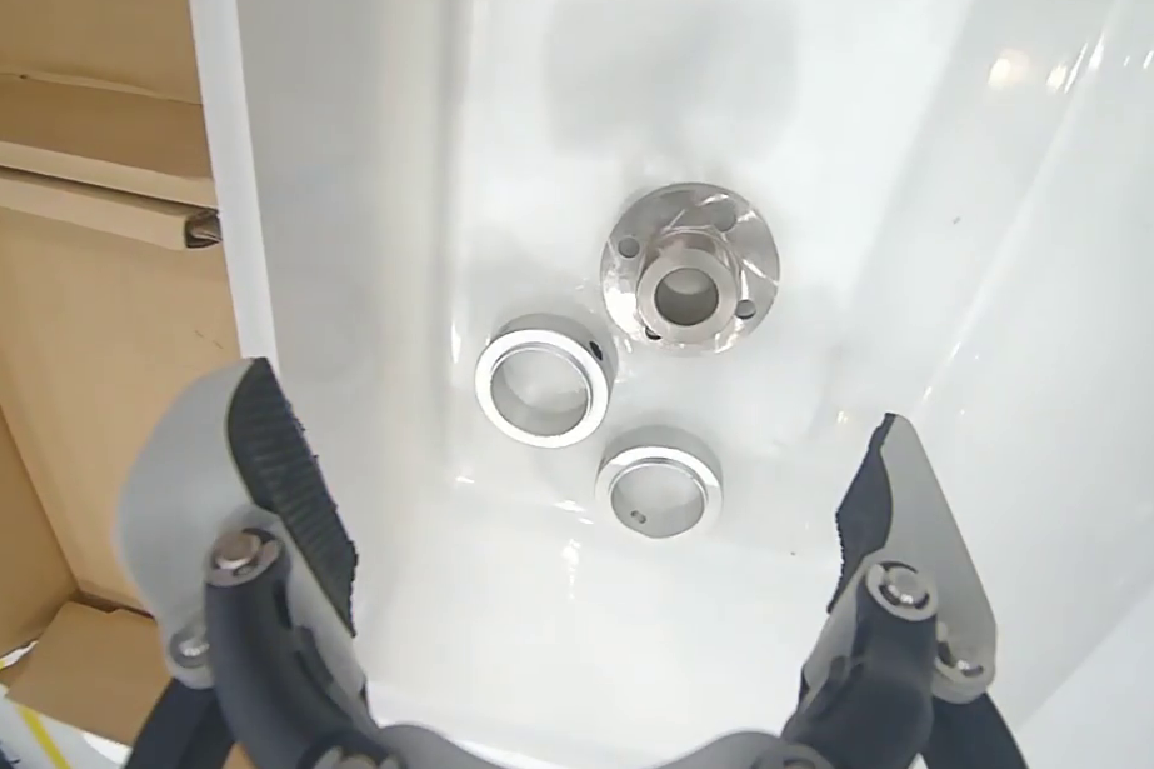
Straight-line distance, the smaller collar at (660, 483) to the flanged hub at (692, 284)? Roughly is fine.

The distance is about 0.09 m.

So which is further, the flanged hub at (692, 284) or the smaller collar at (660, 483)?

The smaller collar is the farther one.

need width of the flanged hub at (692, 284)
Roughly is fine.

It measures about 0.05 m.

